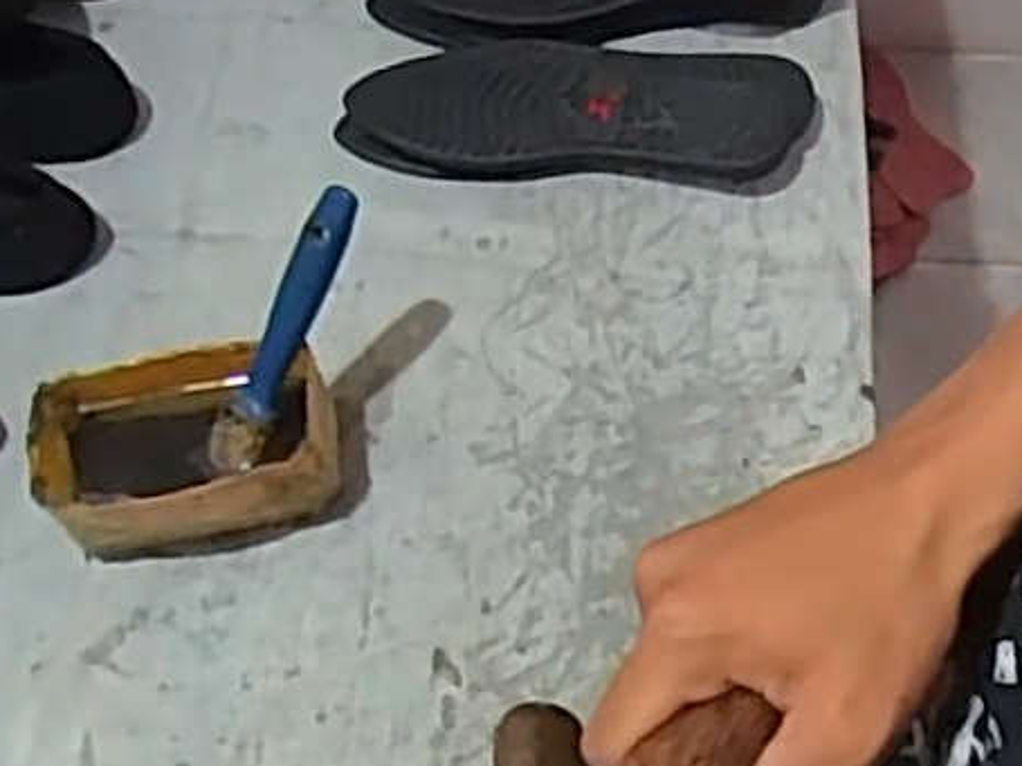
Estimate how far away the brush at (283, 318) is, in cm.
61.9
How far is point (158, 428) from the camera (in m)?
0.612
